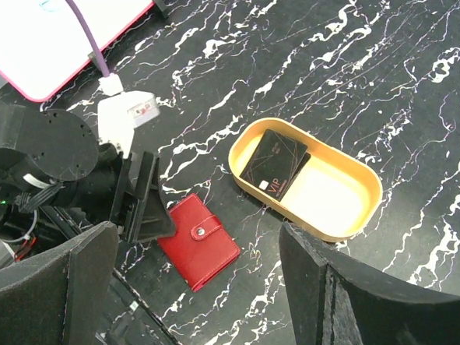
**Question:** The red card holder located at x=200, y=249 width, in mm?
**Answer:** 80 millimeters

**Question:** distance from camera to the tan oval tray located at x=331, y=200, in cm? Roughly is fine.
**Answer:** 44 centimeters

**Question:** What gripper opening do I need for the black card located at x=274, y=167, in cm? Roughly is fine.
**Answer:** 6 centimeters

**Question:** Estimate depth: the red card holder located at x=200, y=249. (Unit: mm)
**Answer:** 428 millimeters

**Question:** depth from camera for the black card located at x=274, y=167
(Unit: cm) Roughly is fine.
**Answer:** 44 centimeters

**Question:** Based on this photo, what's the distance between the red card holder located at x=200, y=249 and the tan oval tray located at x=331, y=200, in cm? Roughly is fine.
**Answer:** 18 centimeters

